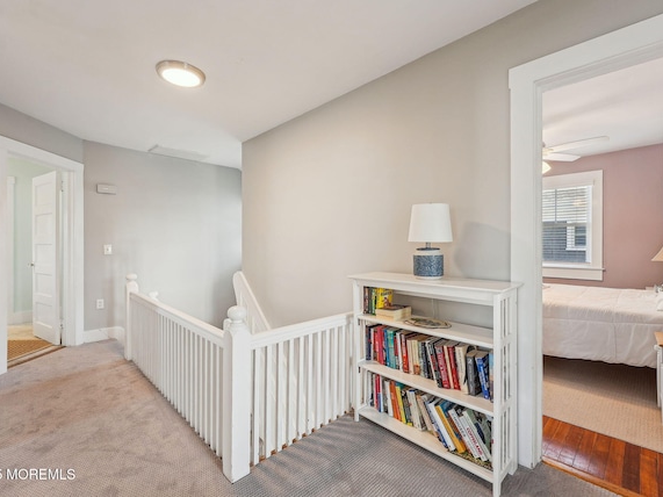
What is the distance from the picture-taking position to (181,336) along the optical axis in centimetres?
206

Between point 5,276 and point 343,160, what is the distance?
10.0ft

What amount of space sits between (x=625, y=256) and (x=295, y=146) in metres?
4.25

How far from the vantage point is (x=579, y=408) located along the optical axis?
7.32ft

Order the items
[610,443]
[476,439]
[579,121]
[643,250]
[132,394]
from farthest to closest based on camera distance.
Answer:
1. [643,250]
2. [579,121]
3. [132,394]
4. [610,443]
5. [476,439]

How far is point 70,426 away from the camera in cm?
196

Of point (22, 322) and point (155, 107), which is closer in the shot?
point (155, 107)

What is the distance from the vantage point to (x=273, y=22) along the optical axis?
1.71 m

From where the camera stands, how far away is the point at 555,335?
277cm

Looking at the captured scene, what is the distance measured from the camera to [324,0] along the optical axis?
1.55 metres

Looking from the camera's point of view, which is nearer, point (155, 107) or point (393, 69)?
point (393, 69)

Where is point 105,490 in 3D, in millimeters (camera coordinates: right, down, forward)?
(-1015, 1085, 1462)

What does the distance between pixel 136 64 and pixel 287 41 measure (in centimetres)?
101

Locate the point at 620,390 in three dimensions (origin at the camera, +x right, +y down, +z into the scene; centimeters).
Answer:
(217, 107, 246)

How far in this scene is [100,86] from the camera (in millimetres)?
2378

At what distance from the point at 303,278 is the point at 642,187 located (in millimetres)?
4253

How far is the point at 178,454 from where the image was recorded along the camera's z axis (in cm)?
172

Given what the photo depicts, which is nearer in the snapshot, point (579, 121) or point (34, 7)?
point (34, 7)

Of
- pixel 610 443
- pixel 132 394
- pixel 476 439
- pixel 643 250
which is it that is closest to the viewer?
pixel 476 439

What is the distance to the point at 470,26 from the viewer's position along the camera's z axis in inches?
68.5

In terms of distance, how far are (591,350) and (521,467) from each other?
5.16 feet

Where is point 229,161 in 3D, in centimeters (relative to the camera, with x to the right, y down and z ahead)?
(-144, -122, 460)

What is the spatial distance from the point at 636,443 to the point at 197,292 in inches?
180
